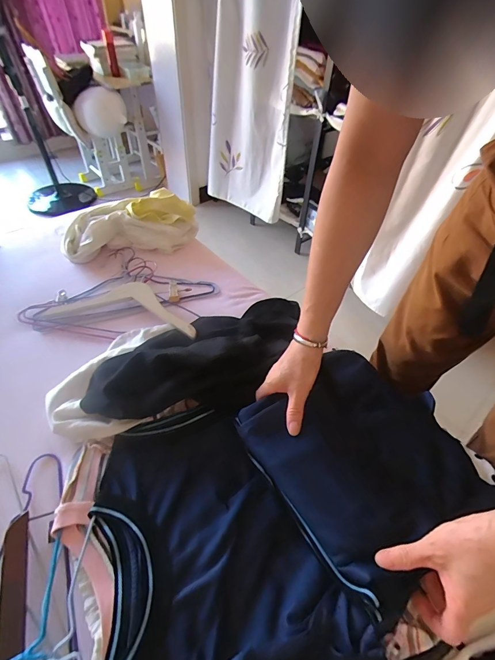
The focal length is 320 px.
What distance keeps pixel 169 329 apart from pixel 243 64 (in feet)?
4.251

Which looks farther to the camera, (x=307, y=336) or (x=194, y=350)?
(x=194, y=350)

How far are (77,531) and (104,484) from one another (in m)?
0.056

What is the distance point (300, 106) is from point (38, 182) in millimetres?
1926

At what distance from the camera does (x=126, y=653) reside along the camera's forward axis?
31.6 centimetres

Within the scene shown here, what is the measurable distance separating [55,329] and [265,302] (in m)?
0.424

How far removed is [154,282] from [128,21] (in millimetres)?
2088

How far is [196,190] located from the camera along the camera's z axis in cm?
204.6

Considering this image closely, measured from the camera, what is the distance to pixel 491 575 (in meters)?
0.293

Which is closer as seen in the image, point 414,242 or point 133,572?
point 133,572

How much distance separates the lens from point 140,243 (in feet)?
2.660

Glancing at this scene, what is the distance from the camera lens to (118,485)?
42.2cm

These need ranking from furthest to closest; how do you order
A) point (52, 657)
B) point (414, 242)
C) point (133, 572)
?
point (414, 242) → point (133, 572) → point (52, 657)

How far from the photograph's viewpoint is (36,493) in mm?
432

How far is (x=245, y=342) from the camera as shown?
0.513m

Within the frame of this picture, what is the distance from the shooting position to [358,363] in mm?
584

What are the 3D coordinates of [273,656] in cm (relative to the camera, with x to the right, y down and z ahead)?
(2.6, 32.8, 32.4)

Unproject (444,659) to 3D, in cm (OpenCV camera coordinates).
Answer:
(20.4, 34.1, 33.5)

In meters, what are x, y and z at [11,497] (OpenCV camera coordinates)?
(-0.336, 0.238, 0.460)

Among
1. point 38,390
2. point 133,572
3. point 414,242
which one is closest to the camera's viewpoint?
point 133,572

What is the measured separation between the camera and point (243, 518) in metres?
0.411

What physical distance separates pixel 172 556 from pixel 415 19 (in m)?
0.552
